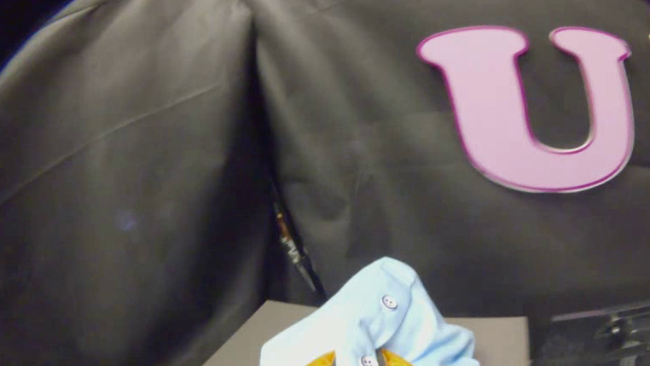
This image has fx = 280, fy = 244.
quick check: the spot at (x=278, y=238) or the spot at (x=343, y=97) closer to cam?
spot at (x=343, y=97)
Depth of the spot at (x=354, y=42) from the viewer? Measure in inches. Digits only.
15.6
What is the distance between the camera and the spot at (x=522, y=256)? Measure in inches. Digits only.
14.6
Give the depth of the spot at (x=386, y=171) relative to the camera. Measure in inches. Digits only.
17.8
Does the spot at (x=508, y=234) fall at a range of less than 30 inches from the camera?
yes
